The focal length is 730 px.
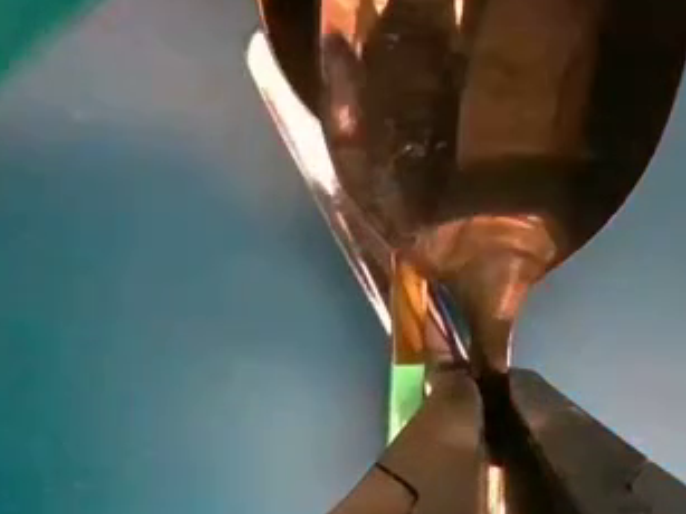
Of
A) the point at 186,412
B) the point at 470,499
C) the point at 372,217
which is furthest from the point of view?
the point at 186,412

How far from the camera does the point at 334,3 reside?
84 mm

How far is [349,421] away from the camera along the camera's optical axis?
115 millimetres

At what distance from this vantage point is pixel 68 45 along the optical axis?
0.336ft

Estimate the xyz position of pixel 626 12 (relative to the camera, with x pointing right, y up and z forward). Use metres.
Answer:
(0.033, 0.029, 0.083)

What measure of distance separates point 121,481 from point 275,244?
4.8cm

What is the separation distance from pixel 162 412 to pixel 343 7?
2.67 inches

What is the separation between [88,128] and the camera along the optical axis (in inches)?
4.15

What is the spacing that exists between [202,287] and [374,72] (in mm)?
43

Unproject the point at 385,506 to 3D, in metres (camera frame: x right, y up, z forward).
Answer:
(0.004, -0.023, 0.066)

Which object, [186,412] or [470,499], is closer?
[470,499]

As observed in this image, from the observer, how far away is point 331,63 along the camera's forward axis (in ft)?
0.284

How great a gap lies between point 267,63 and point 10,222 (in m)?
0.043

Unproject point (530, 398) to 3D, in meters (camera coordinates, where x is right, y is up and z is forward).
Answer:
(0.025, -0.019, 0.093)

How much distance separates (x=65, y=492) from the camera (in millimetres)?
121

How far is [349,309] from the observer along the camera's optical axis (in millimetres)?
109

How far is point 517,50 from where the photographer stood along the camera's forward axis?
0.276 ft

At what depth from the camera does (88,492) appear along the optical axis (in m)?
0.121

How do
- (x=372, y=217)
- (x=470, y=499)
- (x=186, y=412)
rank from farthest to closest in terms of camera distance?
(x=186, y=412)
(x=372, y=217)
(x=470, y=499)

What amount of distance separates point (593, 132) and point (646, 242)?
0.092 ft

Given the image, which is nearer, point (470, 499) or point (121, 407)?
point (470, 499)

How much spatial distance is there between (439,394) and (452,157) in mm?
31
